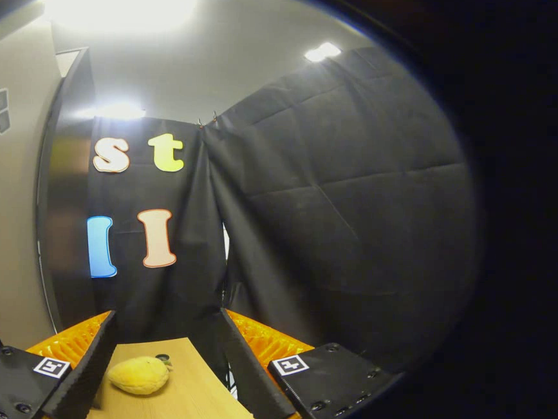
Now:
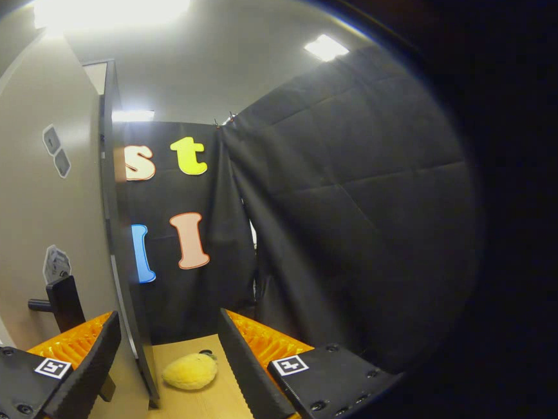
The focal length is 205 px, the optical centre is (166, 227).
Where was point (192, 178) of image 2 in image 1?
[166, 174]
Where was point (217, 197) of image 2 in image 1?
[191, 197]
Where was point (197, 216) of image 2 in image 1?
[166, 213]
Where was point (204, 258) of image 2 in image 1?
[171, 258]
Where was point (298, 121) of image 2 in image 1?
[281, 120]
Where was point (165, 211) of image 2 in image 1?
[134, 205]
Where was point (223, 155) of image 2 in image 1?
[202, 155]
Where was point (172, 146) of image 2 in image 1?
[150, 141]
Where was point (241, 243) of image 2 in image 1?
[211, 245]
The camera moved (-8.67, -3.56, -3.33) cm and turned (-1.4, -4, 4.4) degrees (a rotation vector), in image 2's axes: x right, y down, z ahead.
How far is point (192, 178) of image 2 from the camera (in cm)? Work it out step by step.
In image 1: (166, 174)
Lens distortion: too large to triangulate
Depth by eye ~ 101.0 cm
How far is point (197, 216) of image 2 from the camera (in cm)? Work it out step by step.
In image 1: (166, 213)
Lens distortion: small
Corrected for the turn = (166, 213) rotated by (1.4, 4, -4.4) degrees = (179, 207)
Parallax in x = 179 - 197 = -18 px
Pixels from centre = 179 - 166 = 13 px
Depth = (focal length * move right - pixels from centre * move ahead) / parallax = (205 * (-8.67) - 13 * (-3.33)) / (-18) = (-1777.35 - (-43.29)) / (-18) = -1734.06 / (-18) = 96.3 cm
